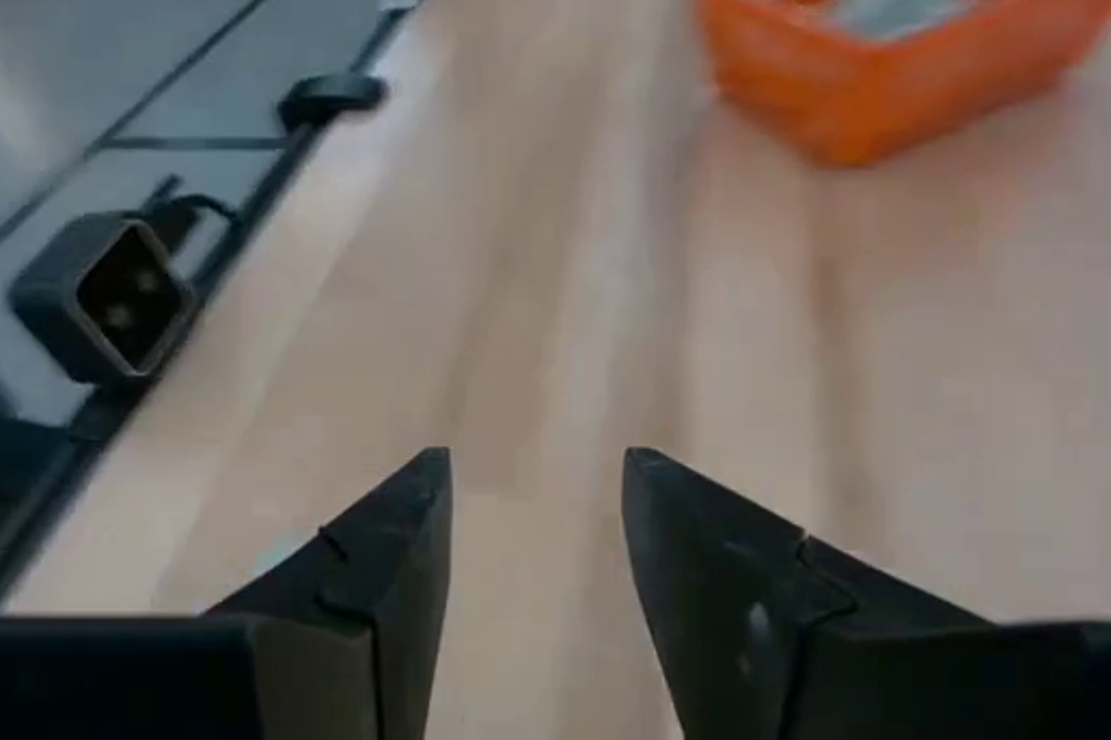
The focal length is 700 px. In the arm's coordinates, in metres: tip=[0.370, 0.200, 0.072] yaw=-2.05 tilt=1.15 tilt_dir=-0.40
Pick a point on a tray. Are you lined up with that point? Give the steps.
Tray: pixel (898, 50)
Where the gripper would land if lowered vertically: (571, 670)
Offset right in the picture: about 0.131 m
Offset up in the picture: about 0.175 m
Picture right, in the arm's axes = (cos(yaw), sin(yaw)) = (cos(-2.05), sin(-2.05)) = (-0.461, -0.887)
Picture up, in the arm's axes = (-sin(yaw), cos(yaw)) = (0.887, -0.461)
Move = offset right * picture right + offset up * picture up = 0.131 * (-0.461, -0.887) + 0.175 * (0.887, -0.461) = (0.095, -0.197) m
Target = tip + move = (0.370, 0.200) + (0.095, -0.197) = (0.465, 0.003) m
Length of the move = sqrt(0.095^2 + (-0.197)^2) = 0.219 m
Lined up (within 0.02 m)? 0.219 >= 0.02, so no
